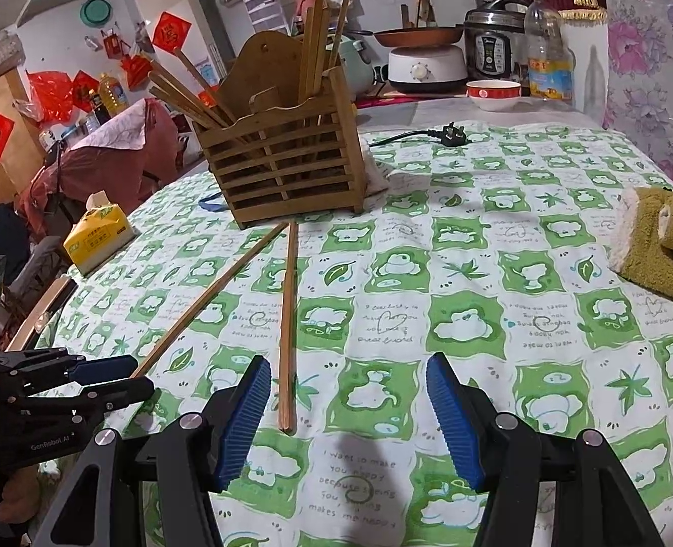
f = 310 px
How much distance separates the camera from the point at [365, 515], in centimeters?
approx. 10.0 centimeters

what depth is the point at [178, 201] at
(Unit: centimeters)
approx. 49.0 centimeters

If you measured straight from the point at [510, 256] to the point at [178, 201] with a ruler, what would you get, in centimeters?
approx. 51.3 centimeters

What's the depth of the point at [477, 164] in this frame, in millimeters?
approx. 317 millimeters

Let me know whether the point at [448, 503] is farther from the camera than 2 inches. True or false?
true

